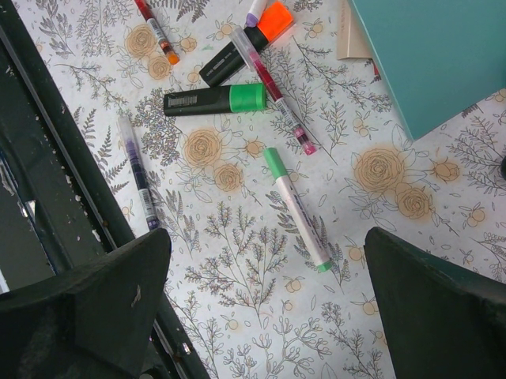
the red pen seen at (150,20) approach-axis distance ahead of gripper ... 29.8 centimetres
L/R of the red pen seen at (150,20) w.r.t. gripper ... Left
